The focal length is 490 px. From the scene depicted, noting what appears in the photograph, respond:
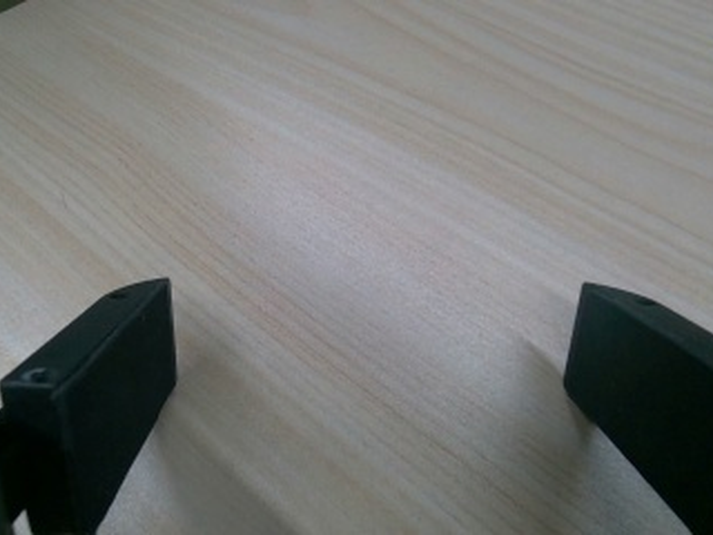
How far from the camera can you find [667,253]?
0.410 ft

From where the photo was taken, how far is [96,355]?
5.9 centimetres

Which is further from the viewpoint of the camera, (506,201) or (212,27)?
(212,27)

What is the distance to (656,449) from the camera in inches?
2.87

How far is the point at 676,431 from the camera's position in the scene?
69 millimetres

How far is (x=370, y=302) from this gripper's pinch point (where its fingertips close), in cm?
0.3

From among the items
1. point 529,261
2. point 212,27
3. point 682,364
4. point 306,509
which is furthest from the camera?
point 212,27

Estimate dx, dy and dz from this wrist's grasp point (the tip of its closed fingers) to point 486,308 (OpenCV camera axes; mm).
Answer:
(29, 3, 2)

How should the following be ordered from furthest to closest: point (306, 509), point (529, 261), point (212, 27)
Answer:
point (212, 27) → point (529, 261) → point (306, 509)

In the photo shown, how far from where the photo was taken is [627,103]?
14.9 cm

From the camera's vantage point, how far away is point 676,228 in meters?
0.13

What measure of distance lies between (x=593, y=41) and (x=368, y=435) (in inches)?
5.74

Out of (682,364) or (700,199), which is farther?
(700,199)

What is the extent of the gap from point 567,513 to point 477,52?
0.13m

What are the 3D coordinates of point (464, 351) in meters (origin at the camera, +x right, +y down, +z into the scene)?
(0.024, 0.019, 0.110)

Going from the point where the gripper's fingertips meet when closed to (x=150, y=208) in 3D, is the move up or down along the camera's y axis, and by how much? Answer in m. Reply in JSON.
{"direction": "up", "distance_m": 0.022}

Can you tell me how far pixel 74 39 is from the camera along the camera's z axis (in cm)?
15.1

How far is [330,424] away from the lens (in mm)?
100

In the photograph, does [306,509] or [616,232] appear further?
[616,232]

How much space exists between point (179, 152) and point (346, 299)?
6.4 cm

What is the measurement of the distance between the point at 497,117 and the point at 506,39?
0.04 m

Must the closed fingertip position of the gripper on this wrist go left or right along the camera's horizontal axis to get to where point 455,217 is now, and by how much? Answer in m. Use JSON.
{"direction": "right", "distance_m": 0.024}

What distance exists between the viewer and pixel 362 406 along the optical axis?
0.10 metres

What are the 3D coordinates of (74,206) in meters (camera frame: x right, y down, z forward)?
(-0.074, -0.016, 0.121)

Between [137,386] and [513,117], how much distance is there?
0.408 ft

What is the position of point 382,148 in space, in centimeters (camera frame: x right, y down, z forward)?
(0.7, -3.3, 13.6)

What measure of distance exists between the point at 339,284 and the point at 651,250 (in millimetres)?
78
